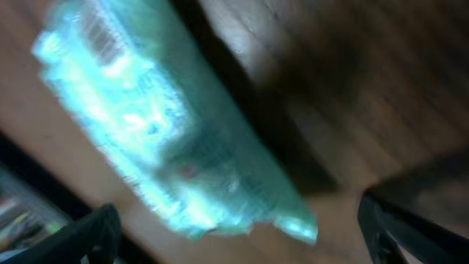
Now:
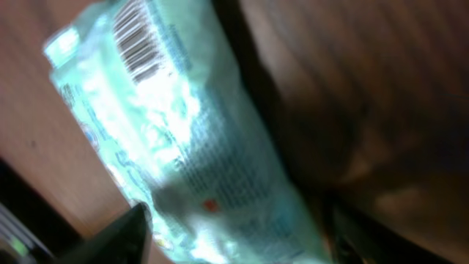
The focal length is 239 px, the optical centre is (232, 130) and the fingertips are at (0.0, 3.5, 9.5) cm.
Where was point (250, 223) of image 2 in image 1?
[221, 182]
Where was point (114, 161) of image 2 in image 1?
[106, 142]
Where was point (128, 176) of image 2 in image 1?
[121, 154]
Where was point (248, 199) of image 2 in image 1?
[217, 161]
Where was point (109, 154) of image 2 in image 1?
[101, 136]
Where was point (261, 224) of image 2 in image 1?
[231, 182]
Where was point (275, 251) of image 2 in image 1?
[251, 208]
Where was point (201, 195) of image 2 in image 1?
[179, 162]
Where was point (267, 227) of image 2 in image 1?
[239, 186]
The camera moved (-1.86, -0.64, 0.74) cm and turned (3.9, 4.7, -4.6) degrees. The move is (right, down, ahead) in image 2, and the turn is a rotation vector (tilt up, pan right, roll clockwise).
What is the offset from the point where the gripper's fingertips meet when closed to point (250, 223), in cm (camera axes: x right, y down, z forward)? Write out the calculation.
In image 1: (221, 182)
Lens distortion: small
Corrected for the turn = (221, 182) rotated by (-3.9, -4.7, 4.6) degrees = (196, 198)
Disparity in x = 196 - 250 = -54 px
Pixels from centre = 196 - 232 = -36 px
Depth = (focal length * move right - pixels from centre * move ahead) / disparity = (239 * (-1.86) - (-36) * 0.74) / (-54) = (-444.54 - (-26.64)) / (-54) = -417.9 / (-54) = 7.7 cm
Right of the camera = (x - centre x) * depth / focal length = (250 - 232) * 7.7 / 239 = 0.6 cm
Down from the camera = (y - centre y) * depth / focal length = (223 - 130) * 7.7 / 239 = 3.0 cm
From the fingertips = (right, down, depth) - fingertips = (0.6, 3.0, 7.7) - (0.0, 3.5, 9.5) = (0.6, -0.5, -1.8) cm
Between the fingers? maybe
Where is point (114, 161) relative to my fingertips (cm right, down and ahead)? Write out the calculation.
In image 1: (106, 142)
Lens distortion: small
Corrected for the turn = (106, 142) rotated by (-3.9, -4.7, 4.6) degrees = (78, 148)
Disparity in x = 78 - 114 = -36 px
Pixels from centre = 78 - 232 = -154 px
Depth = (focal length * move right - pixels from centre * move ahead) / disparity = (239 * (-1.86) - (-154) * 0.74) / (-36) = (-444.54 - (-113.96)) / (-36) = -330.58 / (-36) = 9.2 cm
Right of the camera = (x - centre x) * depth / focal length = (114 - 232) * 9.2 / 239 = -4.5 cm
Down from the camera = (y - centre y) * depth / focal length = (161 - 130) * 9.2 / 239 = 1.2 cm
From the fingertips = (right, down, depth) - fingertips = (-4.5, 1.2, 9.2) - (0.0, 3.5, 9.5) = (-4.5, -2.3, -0.3) cm
Between the fingers? no
